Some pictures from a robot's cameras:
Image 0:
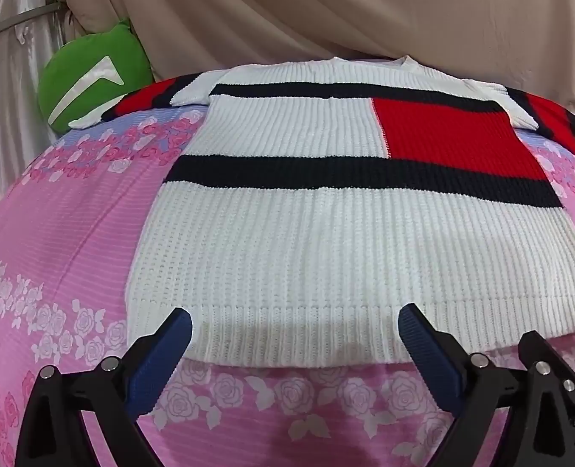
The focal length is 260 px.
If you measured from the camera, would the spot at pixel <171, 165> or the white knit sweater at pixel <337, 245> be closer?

white knit sweater at pixel <337, 245>

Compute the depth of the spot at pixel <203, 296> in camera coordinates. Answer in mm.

157

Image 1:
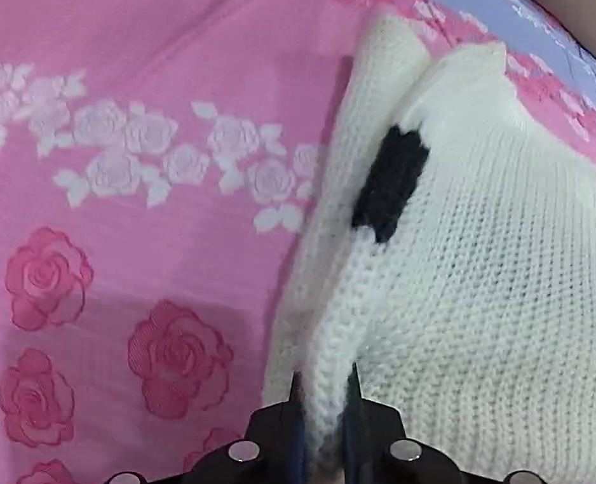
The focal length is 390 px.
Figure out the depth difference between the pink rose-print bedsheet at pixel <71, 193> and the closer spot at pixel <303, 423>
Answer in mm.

45

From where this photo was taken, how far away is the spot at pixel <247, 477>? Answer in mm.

68

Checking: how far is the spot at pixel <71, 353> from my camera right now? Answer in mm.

107

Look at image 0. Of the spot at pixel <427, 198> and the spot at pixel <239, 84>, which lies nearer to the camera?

spot at pixel <427, 198>

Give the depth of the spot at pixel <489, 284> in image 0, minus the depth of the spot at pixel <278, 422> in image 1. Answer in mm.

53

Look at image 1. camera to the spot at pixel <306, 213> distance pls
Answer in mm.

157

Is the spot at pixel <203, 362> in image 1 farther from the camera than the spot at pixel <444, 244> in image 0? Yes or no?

no

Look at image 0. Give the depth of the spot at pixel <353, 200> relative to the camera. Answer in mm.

195

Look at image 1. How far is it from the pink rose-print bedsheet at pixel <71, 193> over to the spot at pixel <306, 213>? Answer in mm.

95

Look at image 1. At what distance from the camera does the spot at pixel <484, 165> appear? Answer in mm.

172

